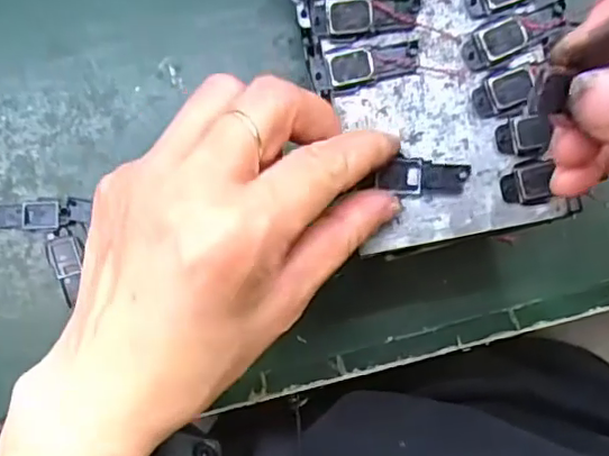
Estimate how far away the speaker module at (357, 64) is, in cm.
24.0
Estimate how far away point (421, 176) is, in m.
0.242
